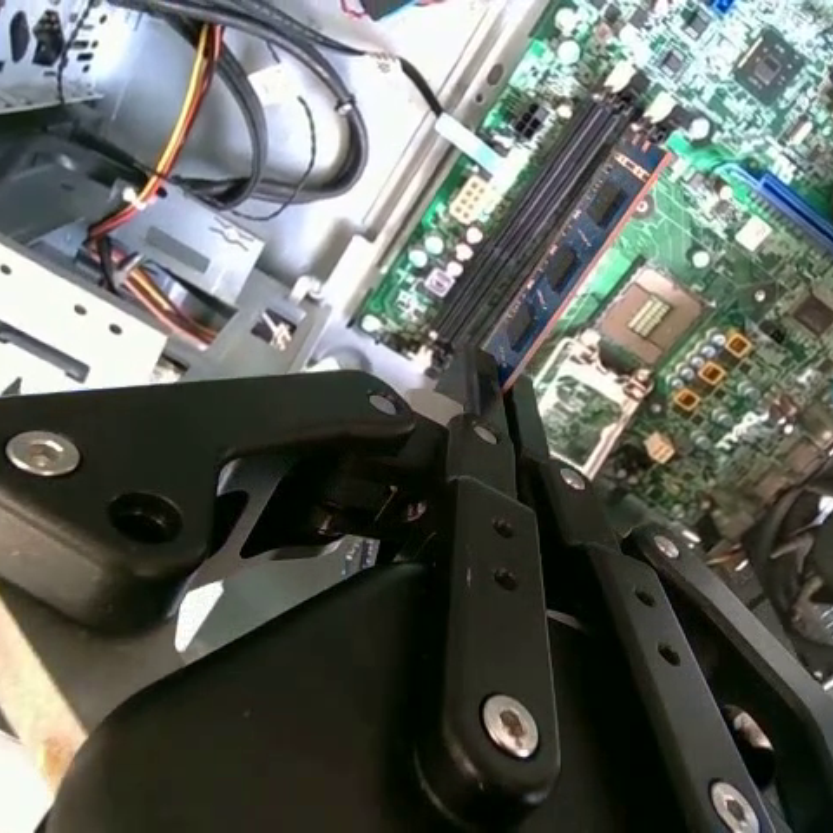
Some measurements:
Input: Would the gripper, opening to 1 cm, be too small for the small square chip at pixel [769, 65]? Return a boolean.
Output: true
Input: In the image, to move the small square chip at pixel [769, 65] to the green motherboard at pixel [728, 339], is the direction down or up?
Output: down
